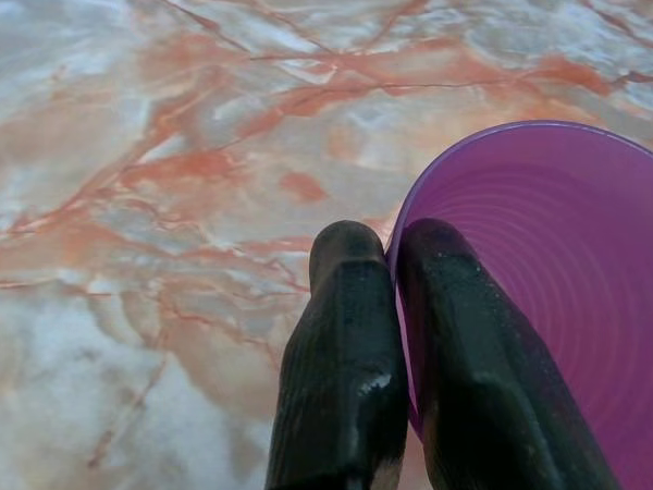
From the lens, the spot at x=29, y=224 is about 0.21m away.
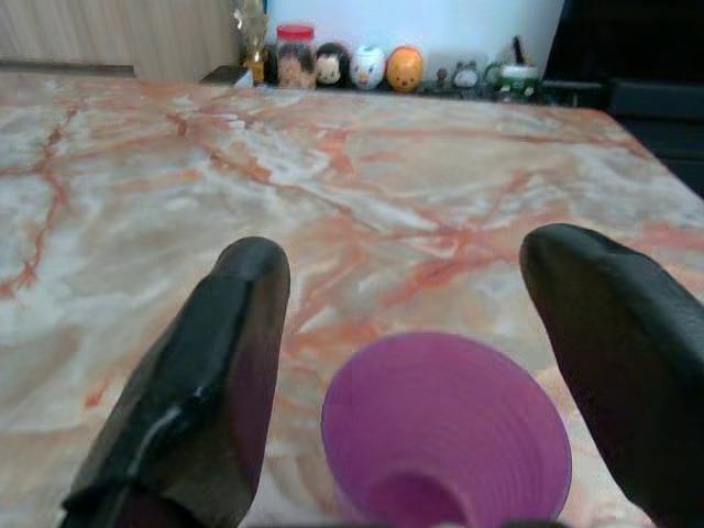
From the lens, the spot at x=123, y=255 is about 0.34m away.
